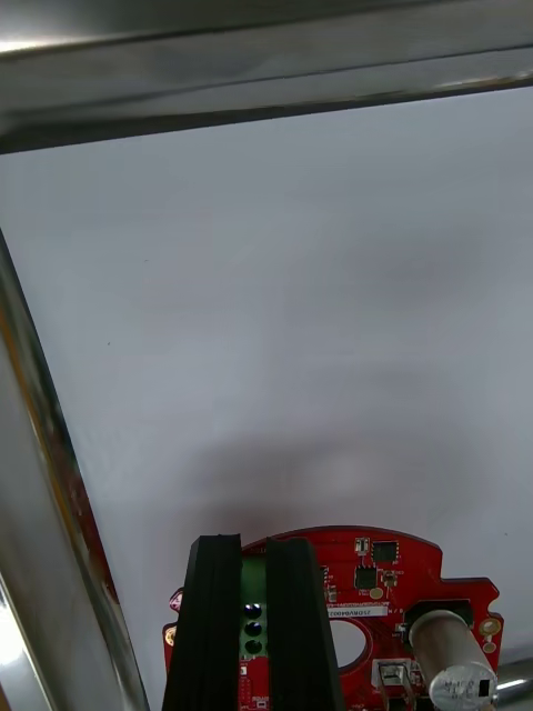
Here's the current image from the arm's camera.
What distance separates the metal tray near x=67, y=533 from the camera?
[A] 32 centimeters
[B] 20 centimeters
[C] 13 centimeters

[C] 13 centimeters

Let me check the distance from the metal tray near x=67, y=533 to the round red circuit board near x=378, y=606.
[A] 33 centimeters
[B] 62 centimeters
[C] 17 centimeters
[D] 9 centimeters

[D] 9 centimeters

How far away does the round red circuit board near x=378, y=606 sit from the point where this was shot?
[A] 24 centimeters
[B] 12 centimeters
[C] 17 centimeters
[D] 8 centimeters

[B] 12 centimeters

